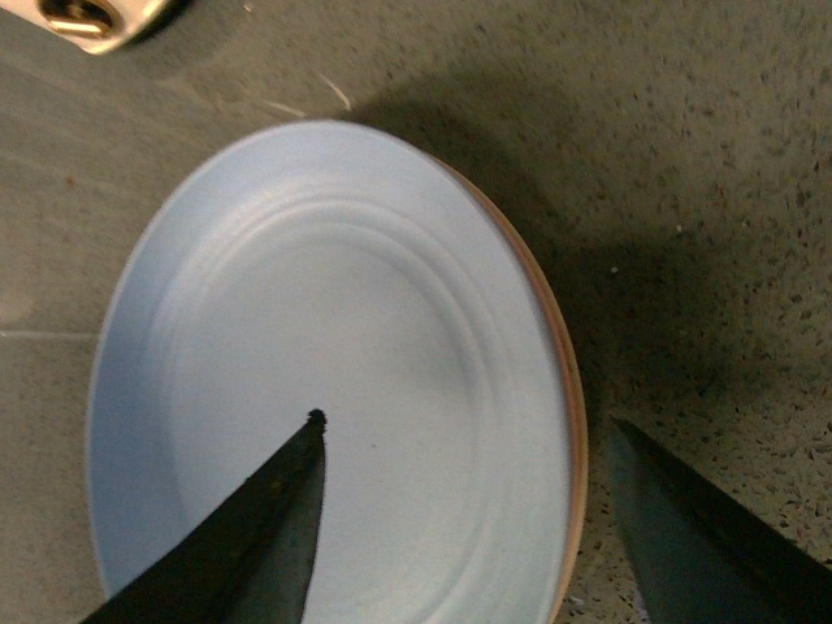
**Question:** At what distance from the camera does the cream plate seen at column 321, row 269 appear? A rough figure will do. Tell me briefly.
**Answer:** 21cm.

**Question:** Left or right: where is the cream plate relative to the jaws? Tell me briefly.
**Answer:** Should be left.

